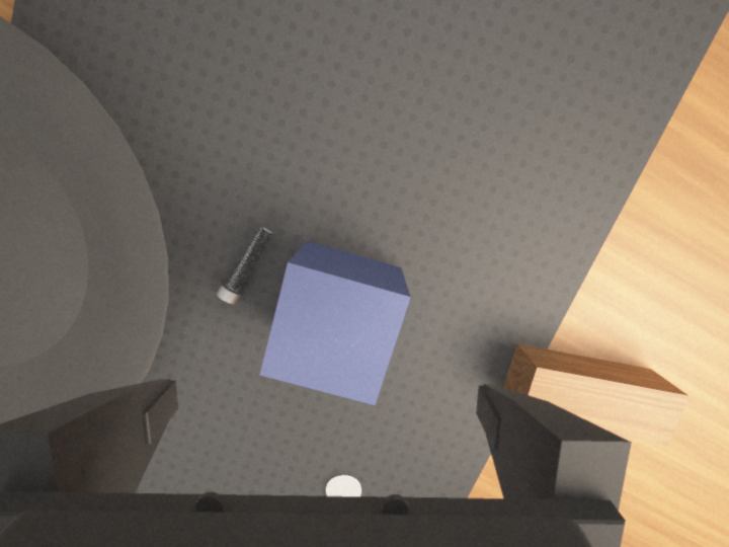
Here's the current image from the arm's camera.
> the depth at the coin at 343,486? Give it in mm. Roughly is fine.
281 millimeters
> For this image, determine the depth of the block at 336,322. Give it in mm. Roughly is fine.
193 millimeters
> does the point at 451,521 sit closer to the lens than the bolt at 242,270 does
Yes
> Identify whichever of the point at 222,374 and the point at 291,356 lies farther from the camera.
The point at 222,374
